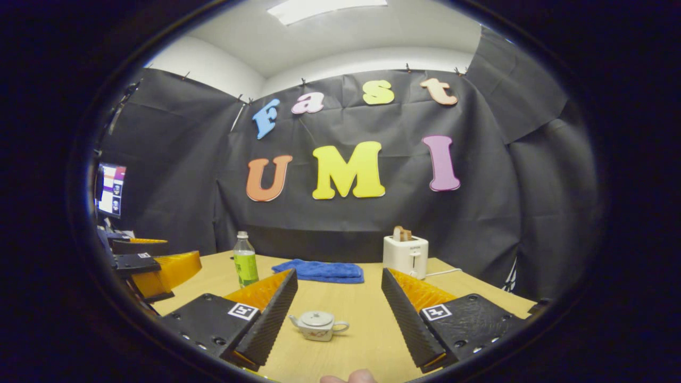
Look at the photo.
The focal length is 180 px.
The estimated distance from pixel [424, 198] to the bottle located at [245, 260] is 73.9 cm.
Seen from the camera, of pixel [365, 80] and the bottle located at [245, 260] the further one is pixel [365, 80].
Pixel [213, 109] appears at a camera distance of 89.9 cm.
